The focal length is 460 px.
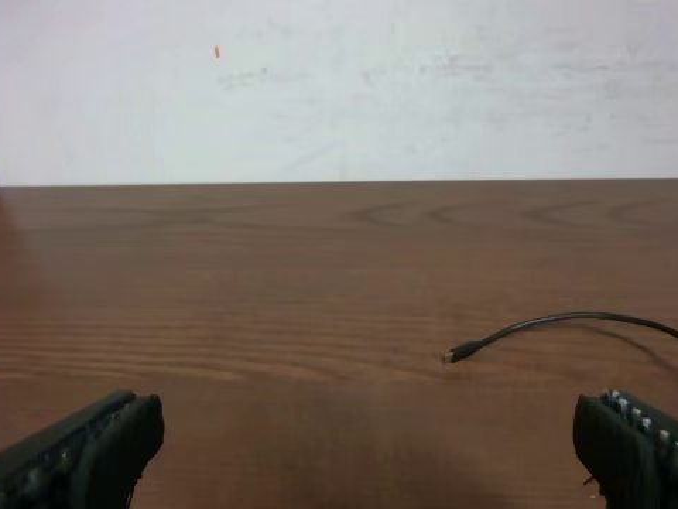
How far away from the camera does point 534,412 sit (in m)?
0.288

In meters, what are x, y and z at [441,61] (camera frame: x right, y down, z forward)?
(0.122, -0.229, 0.536)

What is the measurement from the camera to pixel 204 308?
0.407 metres

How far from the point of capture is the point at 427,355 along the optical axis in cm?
33.8

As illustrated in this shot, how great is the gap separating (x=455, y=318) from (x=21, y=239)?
488 mm

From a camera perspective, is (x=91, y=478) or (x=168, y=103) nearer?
(x=91, y=478)

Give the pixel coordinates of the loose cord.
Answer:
[591,316]

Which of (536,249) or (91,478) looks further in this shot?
(536,249)

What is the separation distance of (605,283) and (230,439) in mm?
337

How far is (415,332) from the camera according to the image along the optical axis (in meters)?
0.360

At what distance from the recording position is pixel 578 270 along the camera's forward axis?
16.38 inches

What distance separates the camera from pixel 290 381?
32.8 cm

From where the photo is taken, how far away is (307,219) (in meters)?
0.537

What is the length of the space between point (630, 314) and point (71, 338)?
45.7cm

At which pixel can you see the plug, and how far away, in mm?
(452, 358), 333 mm

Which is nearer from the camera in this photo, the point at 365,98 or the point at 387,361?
the point at 387,361

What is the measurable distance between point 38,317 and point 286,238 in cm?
23.4

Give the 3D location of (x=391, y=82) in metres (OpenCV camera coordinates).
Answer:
(0.065, -0.209, 0.555)

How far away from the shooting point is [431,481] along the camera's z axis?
256 mm
